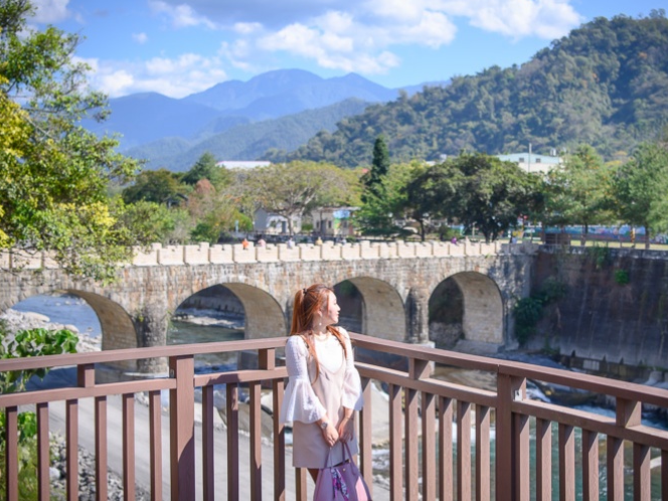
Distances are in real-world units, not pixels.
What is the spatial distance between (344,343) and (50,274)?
56.3ft

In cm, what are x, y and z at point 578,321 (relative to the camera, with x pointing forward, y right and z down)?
(2639, 772, 224)

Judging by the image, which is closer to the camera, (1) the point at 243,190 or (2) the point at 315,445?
(2) the point at 315,445

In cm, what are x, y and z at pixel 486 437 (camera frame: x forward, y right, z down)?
(313, 57, 69)

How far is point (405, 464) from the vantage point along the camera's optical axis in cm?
354

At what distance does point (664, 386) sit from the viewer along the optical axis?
21256 mm

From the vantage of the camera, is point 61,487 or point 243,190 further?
point 243,190

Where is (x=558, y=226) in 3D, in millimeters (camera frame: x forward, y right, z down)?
(32643, 8738, -922)

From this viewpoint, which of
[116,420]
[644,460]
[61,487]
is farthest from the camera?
[116,420]

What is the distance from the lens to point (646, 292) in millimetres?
24436

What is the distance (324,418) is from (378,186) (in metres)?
37.8

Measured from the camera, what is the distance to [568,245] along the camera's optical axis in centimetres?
2839

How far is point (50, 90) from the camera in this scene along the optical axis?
11466mm

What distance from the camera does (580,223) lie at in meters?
30.6

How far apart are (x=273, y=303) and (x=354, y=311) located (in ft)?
35.9

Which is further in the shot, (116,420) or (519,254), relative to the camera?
(519,254)

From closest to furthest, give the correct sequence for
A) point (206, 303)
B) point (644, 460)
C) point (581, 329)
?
1. point (644, 460)
2. point (581, 329)
3. point (206, 303)

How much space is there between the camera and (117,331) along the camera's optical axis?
22.4m

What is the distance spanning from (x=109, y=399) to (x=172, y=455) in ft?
54.3

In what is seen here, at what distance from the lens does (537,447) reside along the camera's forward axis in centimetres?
281

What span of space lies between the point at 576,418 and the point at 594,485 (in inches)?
9.7

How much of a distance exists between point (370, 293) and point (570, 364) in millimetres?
6947

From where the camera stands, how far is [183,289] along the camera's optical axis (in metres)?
21.9
